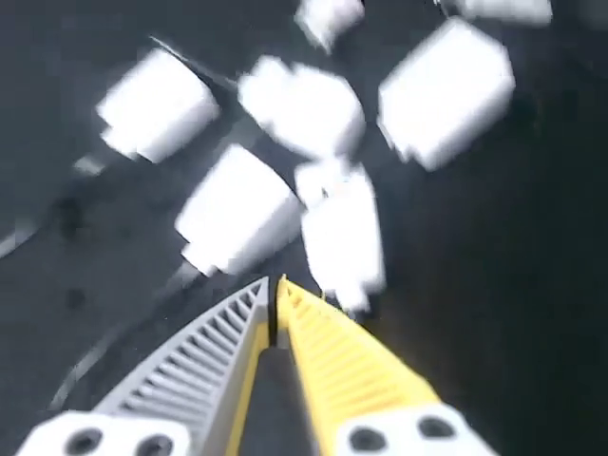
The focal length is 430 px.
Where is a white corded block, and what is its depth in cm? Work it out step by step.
Location: (159, 104)
Endpoints: (112, 147), (194, 74)
Apparent size = sqrt((194 - 112)**2 + (147 - 74)**2) = 110 px
Real size ~ 5.9 cm
Depth = focal length * real size / apparent size = 430 * 5.9 / 110 = 23.1 cm
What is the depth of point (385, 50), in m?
0.22
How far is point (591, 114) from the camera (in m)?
0.19
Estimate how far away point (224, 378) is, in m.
0.09
